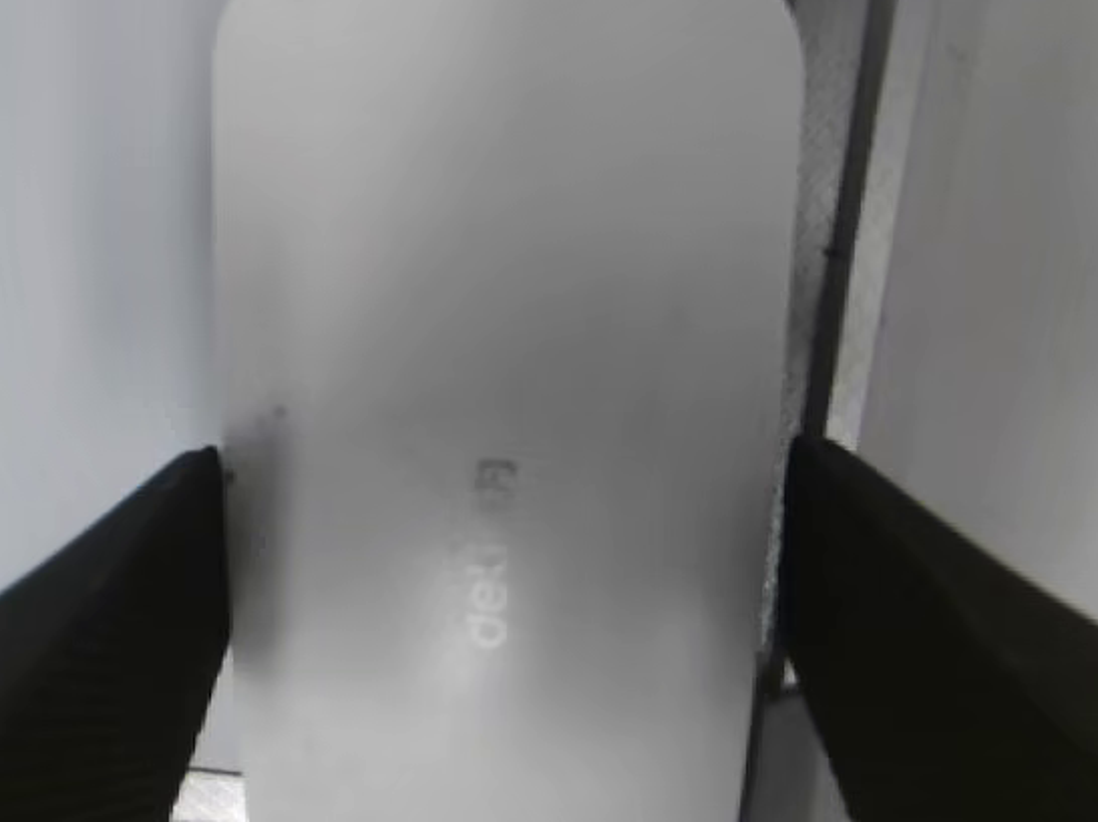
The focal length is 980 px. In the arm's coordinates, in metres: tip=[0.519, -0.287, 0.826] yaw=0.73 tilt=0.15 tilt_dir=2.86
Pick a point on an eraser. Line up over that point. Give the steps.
Eraser: pixel (507, 300)
Going straight down, the gripper lands at: (501, 510)
Error right in the picture ≈ 0.001 m
Error up in the picture ≈ 0.028 m
Picture right, in the arm's axes = (cos(yaw), sin(yaw)) = (cos(0.73), sin(0.73)) = (0.745, 0.667)
Picture up, in the arm's axes = (-sin(yaw), cos(yaw)) = (-0.667, 0.745)
Move = error right * picture right + error up * picture up = 0.001 * (0.745, 0.667) + 0.028 * (-0.667, 0.745) = (-0.018, 0.022) m
New position = tip + move = (0.519, -0.287) + (-0.018, 0.022) = (0.501, -0.265) m
Distance to move = sqrt((-0.018)^2 + 0.022^2) = 0.028 m
Lined up before moving (within 0.02 m)? 0.028 >= 0.02, so no
